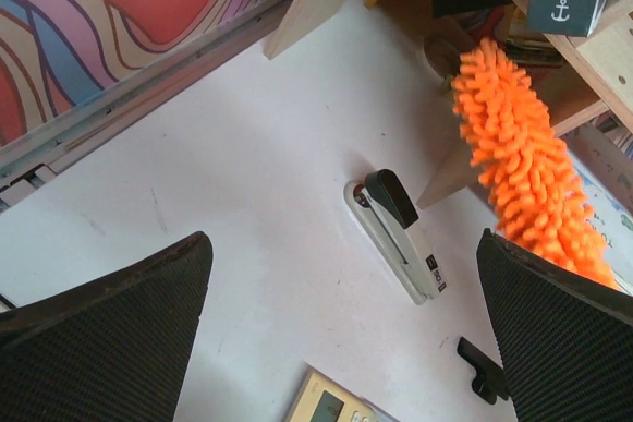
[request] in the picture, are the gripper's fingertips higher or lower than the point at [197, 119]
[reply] lower
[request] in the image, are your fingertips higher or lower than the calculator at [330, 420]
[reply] higher
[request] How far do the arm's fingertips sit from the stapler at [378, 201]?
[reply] 292 mm
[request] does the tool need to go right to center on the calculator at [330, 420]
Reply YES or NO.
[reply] NO
